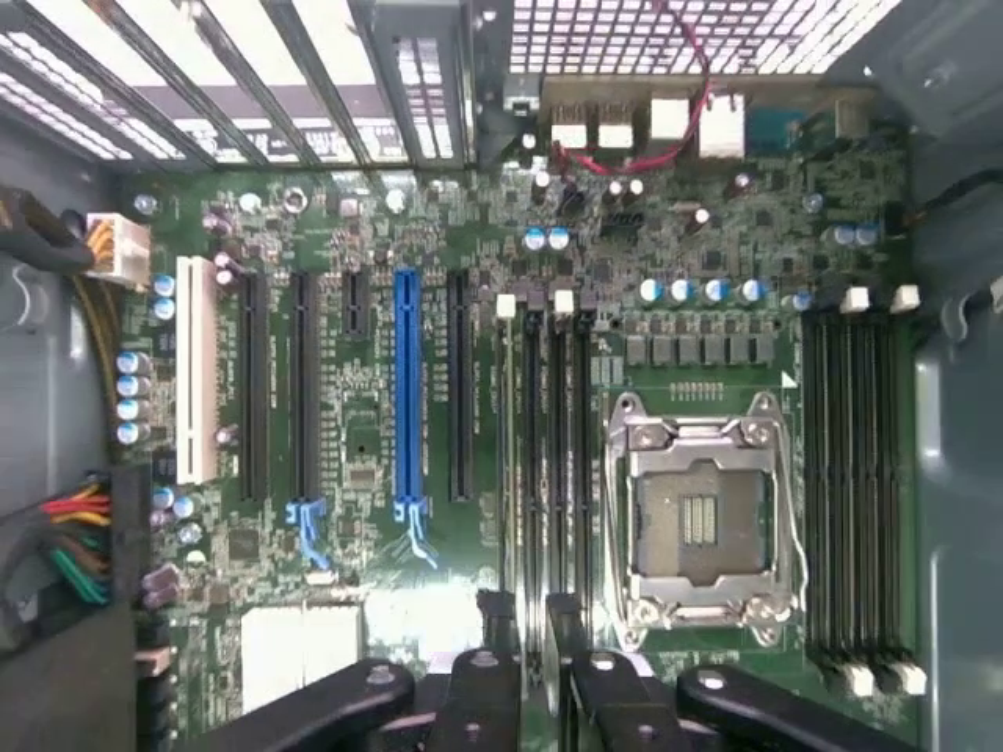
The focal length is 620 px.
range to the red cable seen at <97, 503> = 21.9 centimetres
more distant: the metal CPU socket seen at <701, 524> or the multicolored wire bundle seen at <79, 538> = the metal CPU socket
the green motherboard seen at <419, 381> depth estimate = 24.4 centimetres
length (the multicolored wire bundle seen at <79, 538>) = 3.5 centimetres
